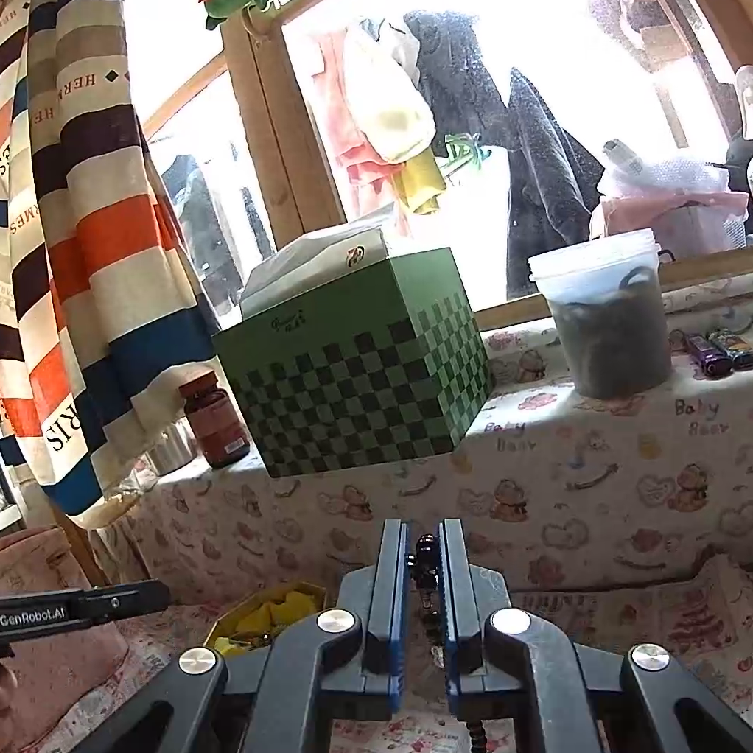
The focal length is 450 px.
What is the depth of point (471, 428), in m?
0.33
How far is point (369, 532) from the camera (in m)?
0.39
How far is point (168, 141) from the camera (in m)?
0.60
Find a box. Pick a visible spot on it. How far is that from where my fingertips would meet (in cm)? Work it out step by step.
Where the fingertips would meet: pixel (425, 540), depth ≈ 12.9 cm
Box: pixel (366, 368), depth ≈ 29.9 cm
Forward = object depth − fingertip depth = 29.9 − 12.9 = 17.0 cm
Right of the fingertips ≈ -3.8 cm
Down from the fingertips ≈ -6.8 cm
Distance = √(forward² + right² + down²) = √(17.0² + (-3.8)² + (-6.8)²) = 18.7 cm
